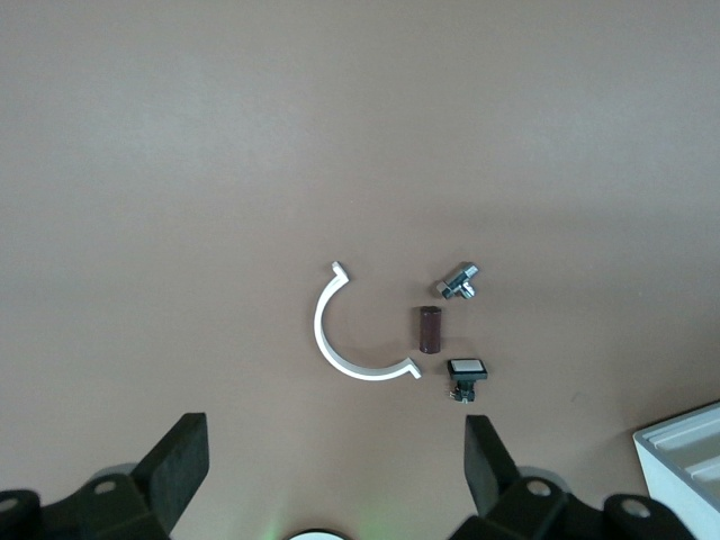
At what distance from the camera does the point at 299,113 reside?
546mm

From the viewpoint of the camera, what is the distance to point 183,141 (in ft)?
1.81

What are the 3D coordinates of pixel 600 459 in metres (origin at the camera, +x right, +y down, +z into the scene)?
(0.371, 0.290, 0.679)

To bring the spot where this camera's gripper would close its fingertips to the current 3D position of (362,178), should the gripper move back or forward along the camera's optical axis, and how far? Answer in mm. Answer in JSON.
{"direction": "forward", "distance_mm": 403}

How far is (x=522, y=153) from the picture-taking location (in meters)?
0.56

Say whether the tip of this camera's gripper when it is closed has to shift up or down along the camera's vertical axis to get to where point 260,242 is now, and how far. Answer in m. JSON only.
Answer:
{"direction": "up", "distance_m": 0.106}

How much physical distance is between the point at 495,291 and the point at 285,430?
37.1 cm

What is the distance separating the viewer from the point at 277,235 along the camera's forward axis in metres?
0.58

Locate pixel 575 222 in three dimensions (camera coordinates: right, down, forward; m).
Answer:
(0.287, -0.071, 0.587)

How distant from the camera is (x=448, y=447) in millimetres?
667

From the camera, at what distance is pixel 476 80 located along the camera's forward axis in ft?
1.77

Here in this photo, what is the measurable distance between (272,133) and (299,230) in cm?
12.7

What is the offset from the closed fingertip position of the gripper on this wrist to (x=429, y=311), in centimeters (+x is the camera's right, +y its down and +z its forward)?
(10.0, -1.3, 43.3)

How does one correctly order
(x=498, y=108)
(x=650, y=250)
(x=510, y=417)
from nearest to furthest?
(x=498, y=108) < (x=650, y=250) < (x=510, y=417)

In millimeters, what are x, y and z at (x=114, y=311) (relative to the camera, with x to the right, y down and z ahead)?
(-348, 51, 604)

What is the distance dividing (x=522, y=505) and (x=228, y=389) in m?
0.60

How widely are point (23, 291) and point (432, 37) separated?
63.8 centimetres

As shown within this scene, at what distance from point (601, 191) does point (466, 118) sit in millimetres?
208

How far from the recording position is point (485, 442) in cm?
12.9

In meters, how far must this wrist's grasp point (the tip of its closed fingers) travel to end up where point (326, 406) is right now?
0.50

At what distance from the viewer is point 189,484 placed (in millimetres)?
137

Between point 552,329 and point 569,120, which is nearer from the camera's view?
point 569,120

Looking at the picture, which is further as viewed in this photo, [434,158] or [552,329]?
[552,329]

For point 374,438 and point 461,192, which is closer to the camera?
point 461,192

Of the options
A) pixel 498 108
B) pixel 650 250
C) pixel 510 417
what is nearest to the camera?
pixel 498 108

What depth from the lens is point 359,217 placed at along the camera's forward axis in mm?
580

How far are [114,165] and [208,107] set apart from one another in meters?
0.15
